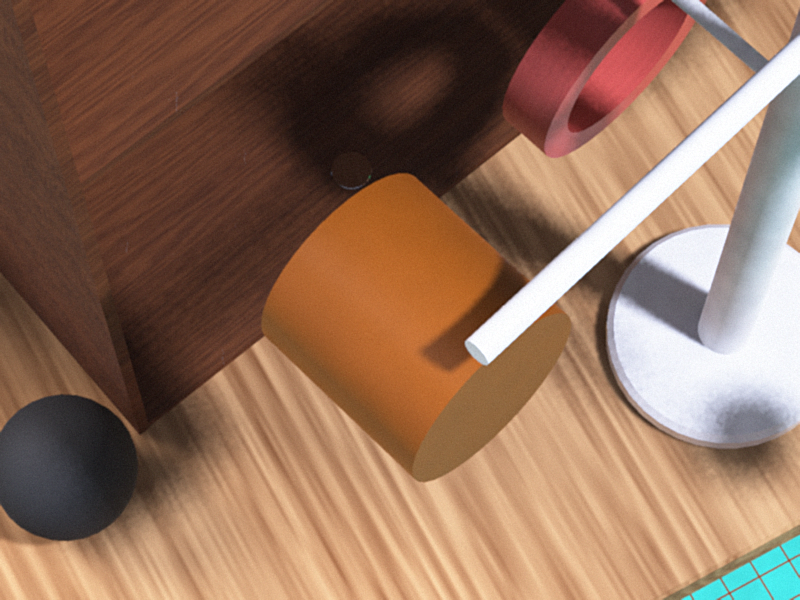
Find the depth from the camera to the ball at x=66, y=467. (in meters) Roughly 1.14 m.
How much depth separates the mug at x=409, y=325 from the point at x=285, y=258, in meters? Roughly 0.35 m.
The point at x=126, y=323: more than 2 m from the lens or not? No.
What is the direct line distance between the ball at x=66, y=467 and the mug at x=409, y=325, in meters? Roughly 0.30 m.
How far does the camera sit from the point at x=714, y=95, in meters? Roughly 1.28 m.
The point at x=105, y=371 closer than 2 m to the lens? Yes.
